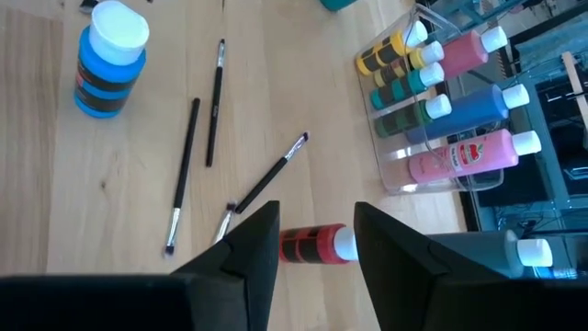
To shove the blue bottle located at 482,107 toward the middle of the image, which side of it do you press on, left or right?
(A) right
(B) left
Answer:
A
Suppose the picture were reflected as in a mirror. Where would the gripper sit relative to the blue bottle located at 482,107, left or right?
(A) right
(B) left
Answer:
A
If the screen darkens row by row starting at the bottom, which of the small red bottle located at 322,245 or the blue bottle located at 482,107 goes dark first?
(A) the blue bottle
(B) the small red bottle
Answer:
B
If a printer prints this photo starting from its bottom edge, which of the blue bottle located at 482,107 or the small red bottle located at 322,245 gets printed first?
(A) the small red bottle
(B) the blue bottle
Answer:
A
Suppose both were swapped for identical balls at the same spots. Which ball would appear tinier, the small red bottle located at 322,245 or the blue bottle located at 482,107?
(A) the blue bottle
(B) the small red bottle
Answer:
A
